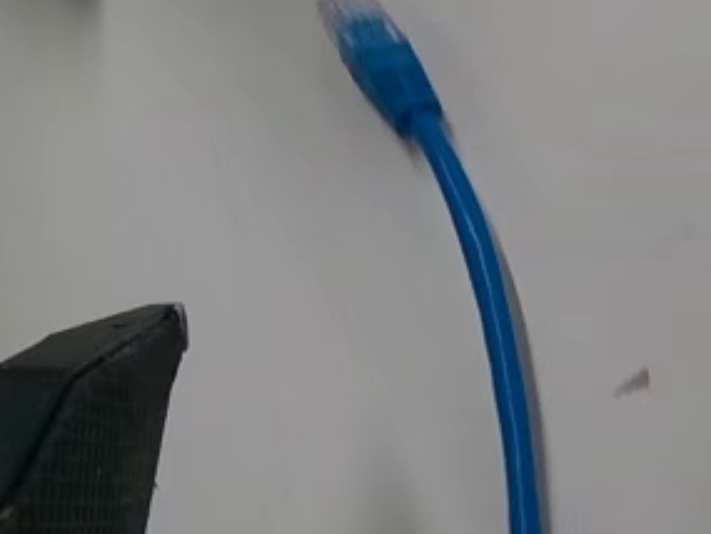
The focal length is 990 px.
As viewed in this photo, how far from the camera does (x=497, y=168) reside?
185mm

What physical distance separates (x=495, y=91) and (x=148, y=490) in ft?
0.408

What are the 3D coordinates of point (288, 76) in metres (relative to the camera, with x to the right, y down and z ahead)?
(-0.014, -0.040, 0.208)

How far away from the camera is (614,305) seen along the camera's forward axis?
0.548 ft

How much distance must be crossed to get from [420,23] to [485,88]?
23 millimetres

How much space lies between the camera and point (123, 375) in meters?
0.086

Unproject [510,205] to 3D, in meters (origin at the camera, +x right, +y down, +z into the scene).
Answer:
(0.029, -0.011, 0.181)

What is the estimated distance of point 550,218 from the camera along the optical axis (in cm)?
17.8

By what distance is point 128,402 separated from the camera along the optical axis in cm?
8.7

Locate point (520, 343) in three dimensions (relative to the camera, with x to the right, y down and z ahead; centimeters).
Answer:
(2.8, 1.3, 16.8)

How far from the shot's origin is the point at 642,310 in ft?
0.542

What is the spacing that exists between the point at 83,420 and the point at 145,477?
17 mm

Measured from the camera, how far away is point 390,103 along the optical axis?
0.624ft

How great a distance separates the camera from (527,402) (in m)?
0.163

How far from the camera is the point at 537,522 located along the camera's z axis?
150mm
